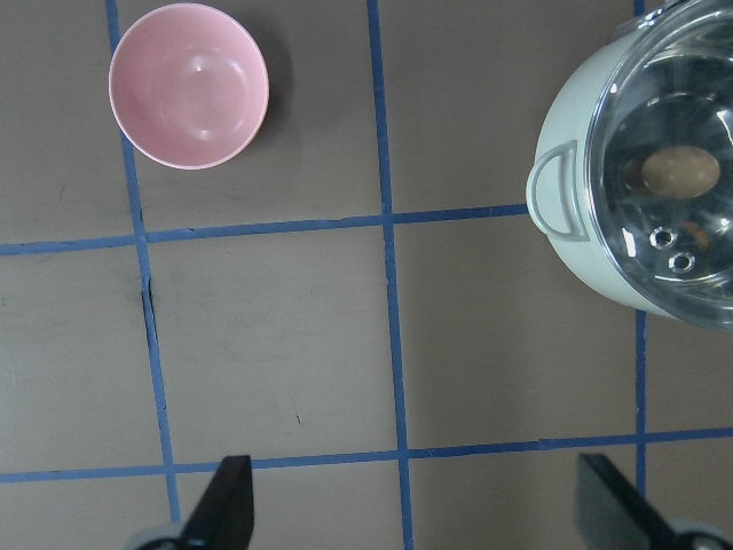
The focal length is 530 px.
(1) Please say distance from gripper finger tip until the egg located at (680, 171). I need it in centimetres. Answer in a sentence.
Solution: The distance separating the egg located at (680, 171) from the fingertips is 38.2 cm.
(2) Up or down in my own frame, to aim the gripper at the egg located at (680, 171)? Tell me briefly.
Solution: The gripper should go up.
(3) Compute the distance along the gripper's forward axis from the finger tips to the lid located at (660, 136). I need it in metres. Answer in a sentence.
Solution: The approach depth from the fingertips to the lid located at (660, 136) is about 0.310 m.
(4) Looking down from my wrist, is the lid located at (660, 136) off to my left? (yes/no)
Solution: no
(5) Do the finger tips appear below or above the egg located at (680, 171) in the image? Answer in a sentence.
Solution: In the image, the finger tips are below the egg located at (680, 171).
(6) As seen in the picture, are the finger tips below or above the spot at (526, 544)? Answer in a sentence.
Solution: The finger tips appear above the spot at (526, 544) in the picture.
